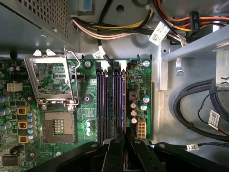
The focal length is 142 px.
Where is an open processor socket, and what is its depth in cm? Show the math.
Position in the image: (59, 126)
Endpoints: (43, 127), (74, 127)
Apparent span = 74 - 43 = 31 px
Real span ≈ 3.9 cm
Distance from the camera = focal length · real span / apparent span = 142 · 3.9 / 31 = 17.9 cm
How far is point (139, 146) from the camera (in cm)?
10.8
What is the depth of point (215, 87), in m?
0.16
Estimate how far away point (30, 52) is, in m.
0.18
